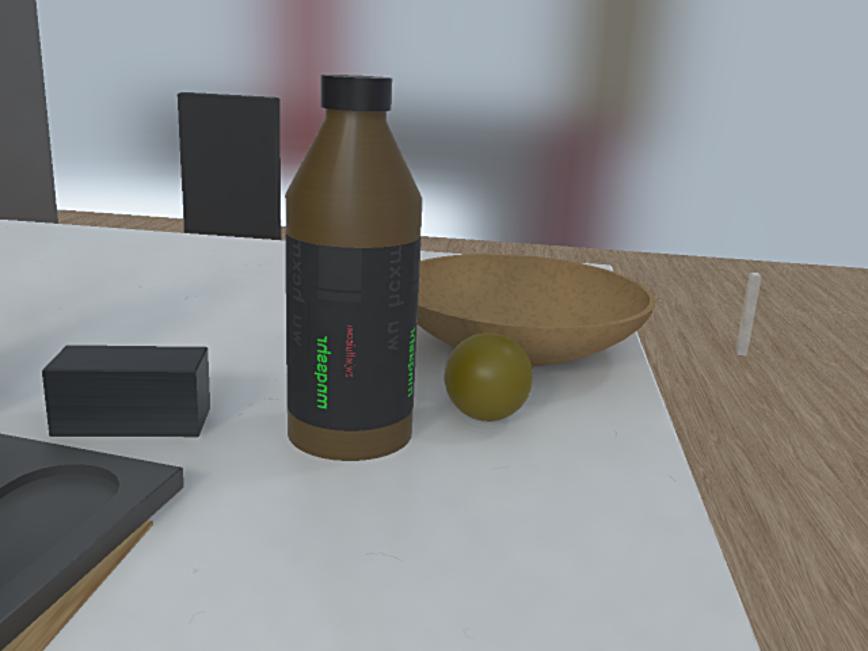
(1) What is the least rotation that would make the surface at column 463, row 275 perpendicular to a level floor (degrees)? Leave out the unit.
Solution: 39
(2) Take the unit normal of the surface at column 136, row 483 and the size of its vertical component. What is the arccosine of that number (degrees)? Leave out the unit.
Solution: 0
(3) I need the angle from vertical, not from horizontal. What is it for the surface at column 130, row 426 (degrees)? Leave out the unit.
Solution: 0
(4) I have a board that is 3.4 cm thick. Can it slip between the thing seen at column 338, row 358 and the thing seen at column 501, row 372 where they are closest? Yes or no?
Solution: No.
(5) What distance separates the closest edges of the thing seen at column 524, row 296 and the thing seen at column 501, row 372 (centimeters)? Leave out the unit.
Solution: 1.0
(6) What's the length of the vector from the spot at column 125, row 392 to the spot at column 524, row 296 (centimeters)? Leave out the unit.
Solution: 28.8
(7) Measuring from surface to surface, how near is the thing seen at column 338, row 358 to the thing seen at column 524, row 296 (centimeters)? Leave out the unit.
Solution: 4.7
